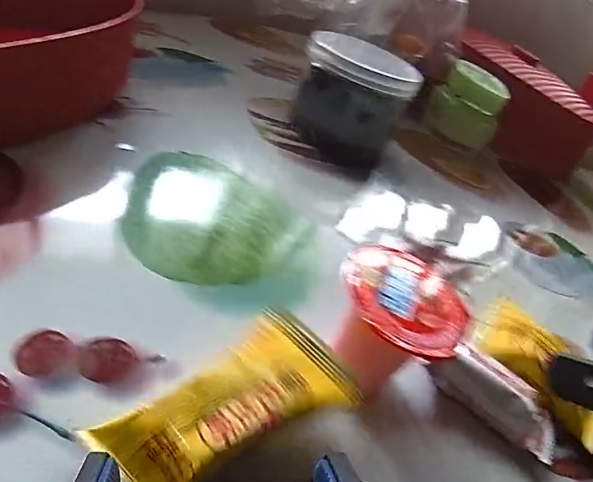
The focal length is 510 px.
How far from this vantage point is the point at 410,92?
0.965 ft

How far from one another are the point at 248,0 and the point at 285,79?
6.69 inches

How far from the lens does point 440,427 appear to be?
0.18 m

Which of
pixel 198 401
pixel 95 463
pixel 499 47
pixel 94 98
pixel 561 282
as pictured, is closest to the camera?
pixel 95 463

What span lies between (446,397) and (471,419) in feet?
0.04

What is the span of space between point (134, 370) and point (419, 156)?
10.57 inches

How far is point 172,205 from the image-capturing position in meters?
0.22

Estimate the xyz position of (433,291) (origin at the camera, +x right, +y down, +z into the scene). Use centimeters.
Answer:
(4.7, 1.6, 16.9)

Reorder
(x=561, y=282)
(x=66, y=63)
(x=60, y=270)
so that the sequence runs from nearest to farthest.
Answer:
(x=60, y=270) < (x=66, y=63) < (x=561, y=282)

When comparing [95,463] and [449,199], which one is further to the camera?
[449,199]

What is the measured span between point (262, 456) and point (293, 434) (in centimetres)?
1.4

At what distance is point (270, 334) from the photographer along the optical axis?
0.15 m

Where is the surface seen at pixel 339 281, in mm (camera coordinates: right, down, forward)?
(18, 17, 218)

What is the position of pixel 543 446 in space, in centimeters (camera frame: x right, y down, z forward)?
(10.3, 7.6, 17.5)

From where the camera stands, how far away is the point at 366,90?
0.29 meters

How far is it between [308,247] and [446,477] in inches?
4.56

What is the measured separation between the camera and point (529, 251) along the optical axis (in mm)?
314

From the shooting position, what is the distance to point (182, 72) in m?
0.34

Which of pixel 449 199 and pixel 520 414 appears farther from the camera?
pixel 449 199

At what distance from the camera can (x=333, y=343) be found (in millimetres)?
188

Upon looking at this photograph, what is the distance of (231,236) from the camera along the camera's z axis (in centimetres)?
21.6

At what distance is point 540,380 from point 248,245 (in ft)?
0.47

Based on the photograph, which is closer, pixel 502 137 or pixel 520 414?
pixel 520 414
